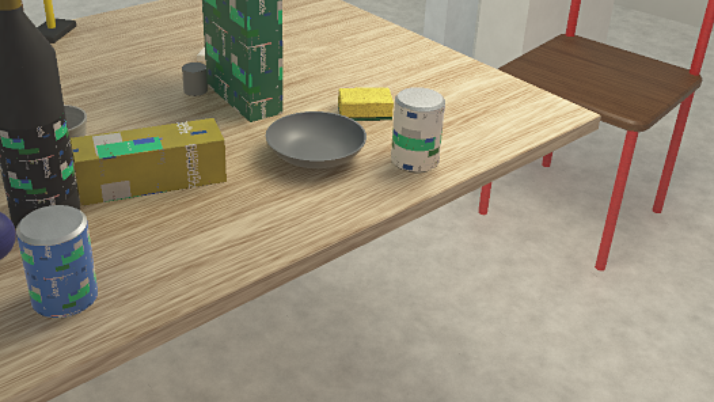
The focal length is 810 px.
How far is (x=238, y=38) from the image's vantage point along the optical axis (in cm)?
127.3

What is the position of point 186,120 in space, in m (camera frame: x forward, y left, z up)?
(1.326, 0.280, 0.133)

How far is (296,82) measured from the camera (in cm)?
146.1

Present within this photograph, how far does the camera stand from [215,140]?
113.4cm

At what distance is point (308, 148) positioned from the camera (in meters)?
1.257

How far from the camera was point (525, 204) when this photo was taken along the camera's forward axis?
2.492 m

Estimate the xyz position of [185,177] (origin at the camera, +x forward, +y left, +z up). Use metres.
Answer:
(1.146, 0.243, 0.034)

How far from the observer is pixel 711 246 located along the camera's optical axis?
2351 millimetres

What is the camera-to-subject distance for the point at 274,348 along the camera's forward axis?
1940mm

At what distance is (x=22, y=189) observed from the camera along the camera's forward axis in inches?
39.97

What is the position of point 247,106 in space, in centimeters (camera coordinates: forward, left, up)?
(131.7, 17.9, 15.4)

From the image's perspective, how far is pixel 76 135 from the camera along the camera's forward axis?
114.2 centimetres
